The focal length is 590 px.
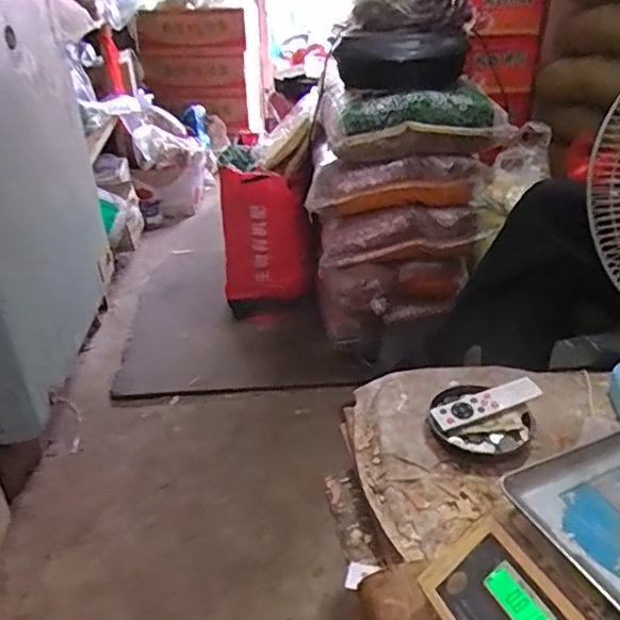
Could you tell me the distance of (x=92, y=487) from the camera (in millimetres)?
1344

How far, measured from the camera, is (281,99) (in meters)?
2.33

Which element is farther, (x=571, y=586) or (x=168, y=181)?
(x=168, y=181)

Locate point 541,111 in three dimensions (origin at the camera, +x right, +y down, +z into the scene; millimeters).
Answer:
(777, -666, 1993)

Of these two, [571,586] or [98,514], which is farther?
[98,514]

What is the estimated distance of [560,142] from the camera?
6.630 ft

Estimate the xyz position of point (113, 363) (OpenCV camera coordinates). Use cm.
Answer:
(-60.1, 16.5, 181.8)

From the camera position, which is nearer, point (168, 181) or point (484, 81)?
point (484, 81)

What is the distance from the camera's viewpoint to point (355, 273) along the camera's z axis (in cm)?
159.3

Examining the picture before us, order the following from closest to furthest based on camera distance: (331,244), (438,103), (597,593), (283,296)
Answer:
(597,593), (438,103), (331,244), (283,296)

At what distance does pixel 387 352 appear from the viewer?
1.44 m

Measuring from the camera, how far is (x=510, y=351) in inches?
48.42

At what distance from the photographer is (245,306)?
6.493 feet

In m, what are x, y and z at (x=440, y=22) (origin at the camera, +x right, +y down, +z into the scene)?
(0.311, -0.684, 1.416)

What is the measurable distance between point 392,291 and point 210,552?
2.621 ft

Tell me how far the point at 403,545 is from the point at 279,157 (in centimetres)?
137.0

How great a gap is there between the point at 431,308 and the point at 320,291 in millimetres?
318

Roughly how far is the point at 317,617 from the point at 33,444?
812mm

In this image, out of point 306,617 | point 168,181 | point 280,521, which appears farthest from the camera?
point 168,181

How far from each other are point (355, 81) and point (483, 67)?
0.69 m

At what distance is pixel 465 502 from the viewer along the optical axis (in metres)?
0.70

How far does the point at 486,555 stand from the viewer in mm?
545

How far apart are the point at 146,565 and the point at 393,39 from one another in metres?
1.29
